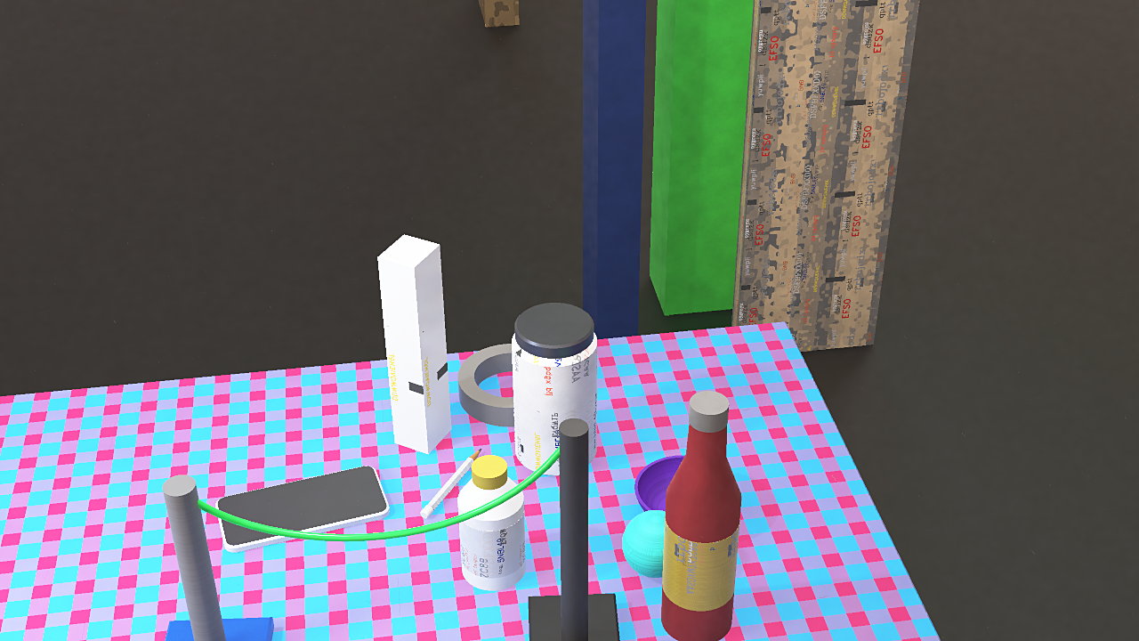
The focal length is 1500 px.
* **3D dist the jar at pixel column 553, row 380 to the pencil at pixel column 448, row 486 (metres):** 0.15
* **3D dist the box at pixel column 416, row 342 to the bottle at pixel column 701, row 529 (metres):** 0.35
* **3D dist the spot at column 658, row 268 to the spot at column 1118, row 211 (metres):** 1.15
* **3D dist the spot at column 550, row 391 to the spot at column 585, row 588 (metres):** 0.23
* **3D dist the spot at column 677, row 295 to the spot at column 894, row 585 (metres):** 1.83
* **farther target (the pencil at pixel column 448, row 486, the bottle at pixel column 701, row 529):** pencil
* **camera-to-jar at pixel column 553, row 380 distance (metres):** 1.35
